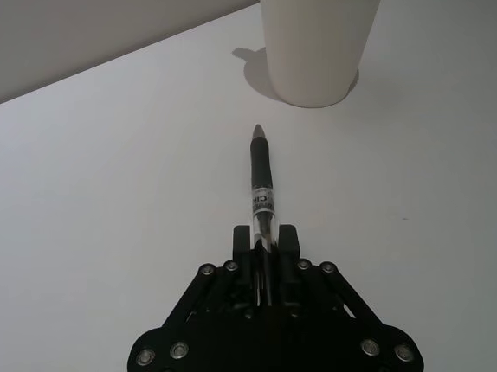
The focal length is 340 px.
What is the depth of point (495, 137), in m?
0.23
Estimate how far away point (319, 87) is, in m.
0.24
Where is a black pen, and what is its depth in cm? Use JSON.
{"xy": [261, 175], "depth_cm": 19.8}
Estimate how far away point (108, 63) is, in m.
0.30
